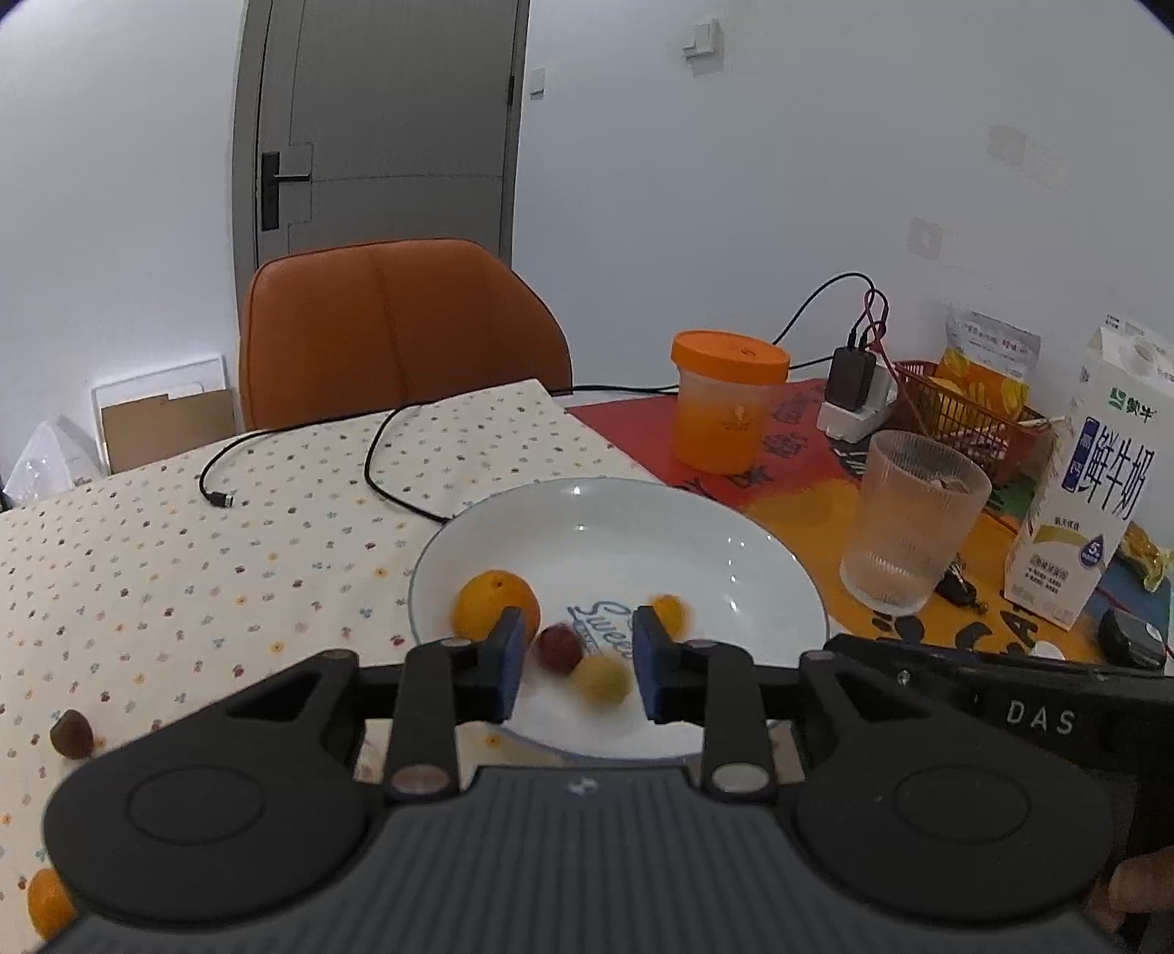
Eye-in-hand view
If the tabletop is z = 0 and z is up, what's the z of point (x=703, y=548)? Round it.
~2 cm.
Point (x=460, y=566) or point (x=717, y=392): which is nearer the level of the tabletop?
Point (x=460, y=566).
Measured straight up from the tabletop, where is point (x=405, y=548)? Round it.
~0 cm.
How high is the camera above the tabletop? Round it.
~21 cm.
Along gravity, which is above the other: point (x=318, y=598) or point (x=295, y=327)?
Point (x=295, y=327).
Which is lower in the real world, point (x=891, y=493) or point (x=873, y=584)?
Point (x=873, y=584).
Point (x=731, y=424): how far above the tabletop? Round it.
~5 cm.
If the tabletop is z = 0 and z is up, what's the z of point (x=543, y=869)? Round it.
~15 cm.
